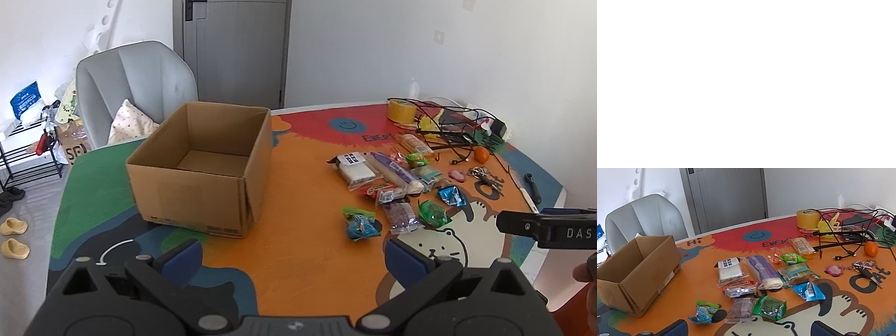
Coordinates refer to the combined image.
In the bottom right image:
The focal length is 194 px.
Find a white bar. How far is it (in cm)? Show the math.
Pixel: (730, 272)
Opposite edges: (718, 273), (740, 268)
Span in pixels = sqrt((740 - 718)^2 + (273 - 268)^2) = 23 px
Real span ≈ 5.2 cm
Distance = focal length * real span / span in pixels = 194 * 5.2 / 23 = 43.9 cm
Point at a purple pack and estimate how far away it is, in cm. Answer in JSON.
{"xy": [741, 311], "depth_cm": 33.2}
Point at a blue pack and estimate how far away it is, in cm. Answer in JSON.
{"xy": [808, 291], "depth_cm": 34.4}
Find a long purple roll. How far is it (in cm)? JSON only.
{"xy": [763, 272], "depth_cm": 40.0}
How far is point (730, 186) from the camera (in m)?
1.934
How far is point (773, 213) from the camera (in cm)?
200.7
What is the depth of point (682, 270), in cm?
51.3
